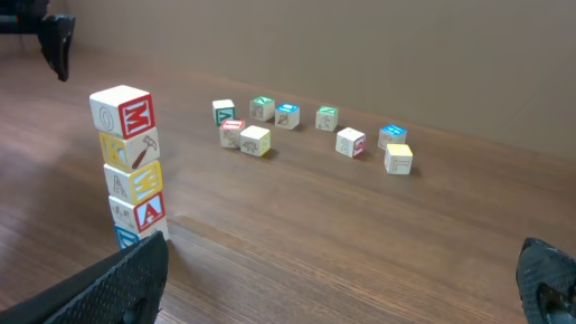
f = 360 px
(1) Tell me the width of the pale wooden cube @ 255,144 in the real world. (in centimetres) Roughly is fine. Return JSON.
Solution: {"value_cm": 4}
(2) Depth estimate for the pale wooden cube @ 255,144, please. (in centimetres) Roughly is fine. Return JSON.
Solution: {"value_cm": 49}
